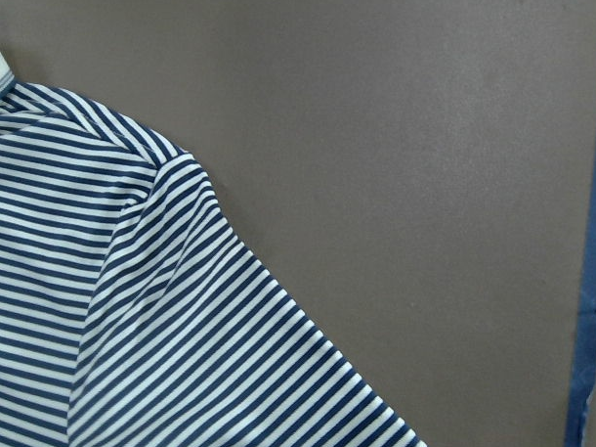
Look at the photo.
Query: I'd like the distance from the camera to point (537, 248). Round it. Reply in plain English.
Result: The depth of point (537, 248) is 0.21 m.
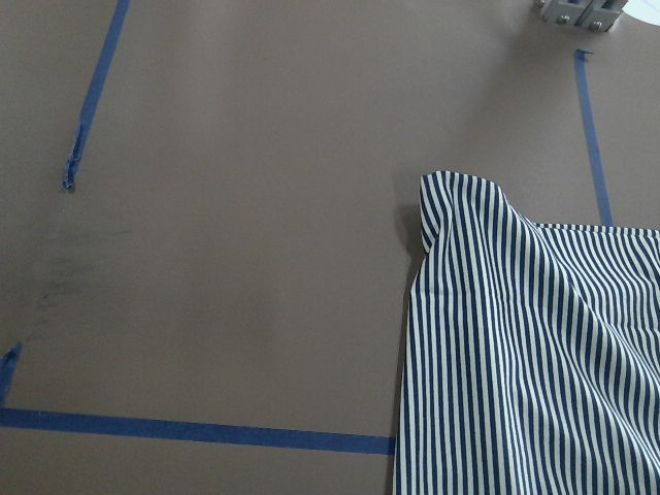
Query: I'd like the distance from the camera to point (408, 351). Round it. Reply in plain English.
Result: The depth of point (408, 351) is 0.31 m.
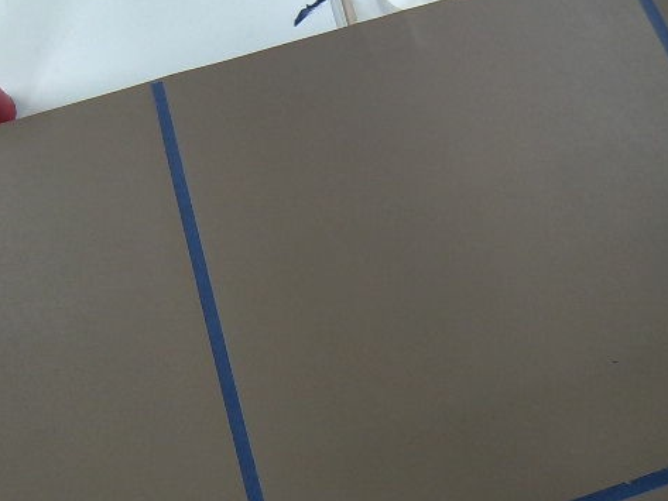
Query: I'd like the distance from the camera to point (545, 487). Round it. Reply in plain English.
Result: The depth of point (545, 487) is 0.41 m.
